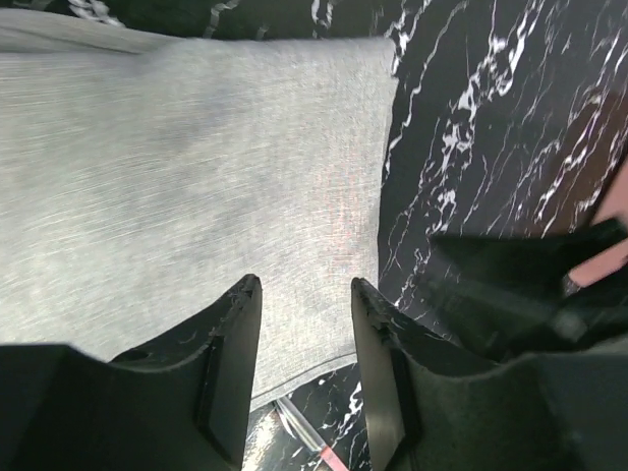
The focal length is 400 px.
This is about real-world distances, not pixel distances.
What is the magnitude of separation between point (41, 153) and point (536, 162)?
44.2cm

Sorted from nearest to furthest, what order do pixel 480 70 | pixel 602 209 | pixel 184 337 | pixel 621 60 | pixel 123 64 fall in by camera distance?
1. pixel 184 337
2. pixel 123 64
3. pixel 480 70
4. pixel 621 60
5. pixel 602 209

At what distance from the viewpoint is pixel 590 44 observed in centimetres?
40.5

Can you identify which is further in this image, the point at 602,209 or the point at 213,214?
the point at 602,209

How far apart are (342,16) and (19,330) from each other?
0.239 m

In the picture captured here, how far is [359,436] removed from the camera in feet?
1.345

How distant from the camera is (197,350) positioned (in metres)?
0.077

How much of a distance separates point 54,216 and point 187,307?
0.292 feet

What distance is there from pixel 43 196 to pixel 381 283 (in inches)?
9.81

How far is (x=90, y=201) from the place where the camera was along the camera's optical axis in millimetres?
188

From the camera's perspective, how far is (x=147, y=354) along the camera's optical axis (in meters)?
0.073

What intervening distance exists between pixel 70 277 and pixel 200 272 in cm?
6.6

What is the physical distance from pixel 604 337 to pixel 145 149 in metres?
0.241

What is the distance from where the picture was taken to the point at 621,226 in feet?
0.798

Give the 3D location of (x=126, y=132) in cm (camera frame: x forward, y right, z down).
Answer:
(18.7, -8.9, -4.9)

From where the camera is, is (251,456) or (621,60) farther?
(621,60)

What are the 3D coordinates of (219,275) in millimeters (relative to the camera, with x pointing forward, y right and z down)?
(242, -58, 24)

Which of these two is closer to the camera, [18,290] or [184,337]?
[184,337]

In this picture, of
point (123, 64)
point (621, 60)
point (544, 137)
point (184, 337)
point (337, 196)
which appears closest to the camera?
point (184, 337)

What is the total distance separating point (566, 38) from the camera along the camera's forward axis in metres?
0.375

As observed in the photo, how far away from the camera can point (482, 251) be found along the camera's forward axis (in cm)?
27.9

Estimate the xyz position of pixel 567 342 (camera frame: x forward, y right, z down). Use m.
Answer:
(0.201, 0.130, 0.055)

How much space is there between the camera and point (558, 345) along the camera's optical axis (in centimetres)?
20.5
